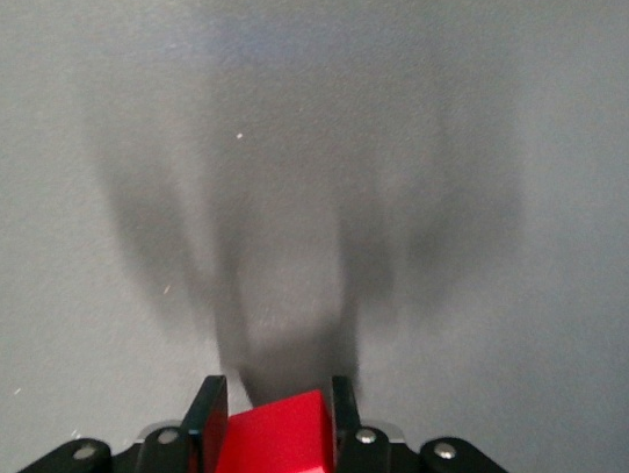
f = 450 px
Determine whether the spot at pixel x=409, y=37 is located at a distance greater than 0.2 m from the camera. Answer yes or no. -> no
Can you tell if the spot at pixel x=33, y=306 is more than 0.2 m away from the camera? Answer yes or no. -> no
What's the distance to the spot at pixel x=52, y=356 from the camera position? -> about 0.160 m
Distance from camera to the spot at pixel x=269, y=188: does it exceed 0.1 m? Answer yes or no. -> yes
is the spot at pixel x=586, y=6 closer than 0.28 m to the camera
Answer yes or no. -> yes
